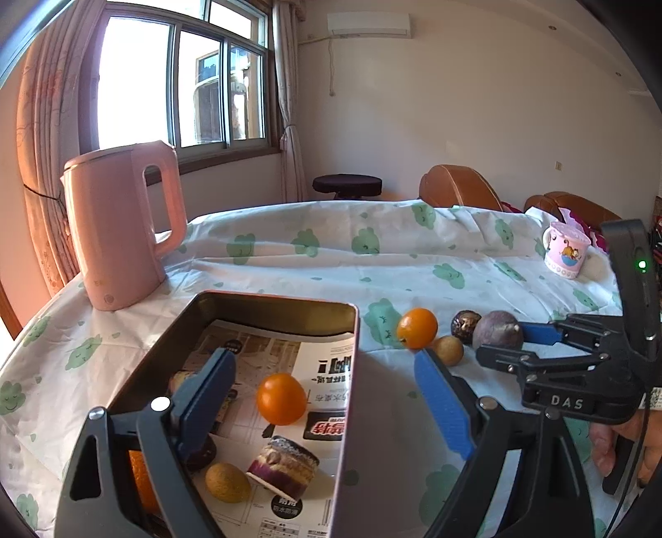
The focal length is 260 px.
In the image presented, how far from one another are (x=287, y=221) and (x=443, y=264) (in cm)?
24.8

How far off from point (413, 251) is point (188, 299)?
324 mm

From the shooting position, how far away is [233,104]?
1.43 metres

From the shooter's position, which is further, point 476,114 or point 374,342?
point 476,114

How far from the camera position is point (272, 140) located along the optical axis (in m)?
1.97

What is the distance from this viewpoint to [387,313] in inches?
10.00

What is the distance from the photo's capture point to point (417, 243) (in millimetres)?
375

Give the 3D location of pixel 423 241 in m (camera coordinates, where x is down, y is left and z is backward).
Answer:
(-0.067, -0.158, -0.377)

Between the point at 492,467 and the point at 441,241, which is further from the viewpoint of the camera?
the point at 441,241

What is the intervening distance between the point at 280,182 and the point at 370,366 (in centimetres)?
225.3

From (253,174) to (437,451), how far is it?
198.3 centimetres

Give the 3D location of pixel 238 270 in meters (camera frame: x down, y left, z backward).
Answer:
(-0.016, 0.114, -0.324)

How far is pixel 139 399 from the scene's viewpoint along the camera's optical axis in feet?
0.43

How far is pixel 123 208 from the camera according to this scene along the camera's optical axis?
23.7 centimetres

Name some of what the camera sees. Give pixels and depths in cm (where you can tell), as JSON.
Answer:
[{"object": "pink tin box", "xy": [347, 418], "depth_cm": 11.5}, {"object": "pink cartoon mug", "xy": [564, 249]}, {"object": "orange", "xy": [281, 398], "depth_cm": 14.4}, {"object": "pink kettle", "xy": [120, 228], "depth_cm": 24.1}]

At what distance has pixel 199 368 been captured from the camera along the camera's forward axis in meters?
0.19

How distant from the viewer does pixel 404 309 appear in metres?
0.26

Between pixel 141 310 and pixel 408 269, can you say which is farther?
pixel 408 269
